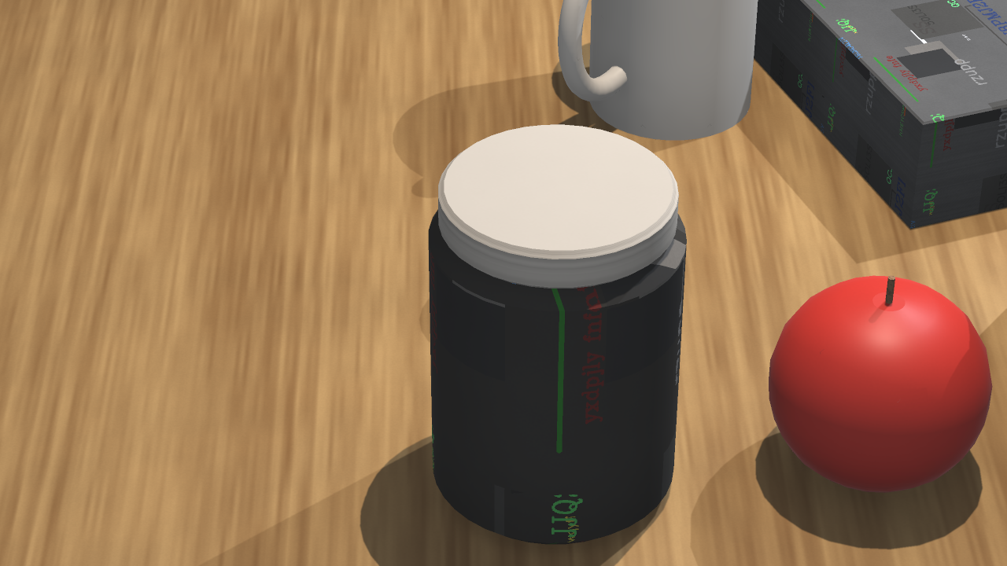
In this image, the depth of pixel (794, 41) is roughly 106.8 centimetres.
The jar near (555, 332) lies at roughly 78.3 centimetres from the camera.
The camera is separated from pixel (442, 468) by 84.8 centimetres.
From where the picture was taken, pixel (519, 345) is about 78.8 centimetres away.
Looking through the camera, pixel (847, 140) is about 103.9 centimetres away.
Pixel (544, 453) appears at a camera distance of 81.3 centimetres.
